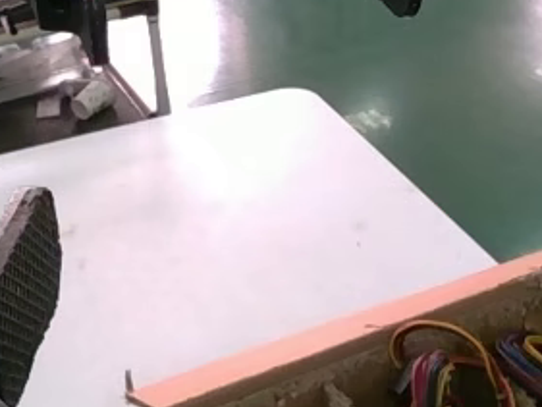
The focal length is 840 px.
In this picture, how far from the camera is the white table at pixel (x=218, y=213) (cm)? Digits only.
105.0
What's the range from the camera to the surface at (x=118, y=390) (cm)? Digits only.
82.2
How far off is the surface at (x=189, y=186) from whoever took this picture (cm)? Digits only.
109.9
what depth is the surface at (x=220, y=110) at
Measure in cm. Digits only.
125.8
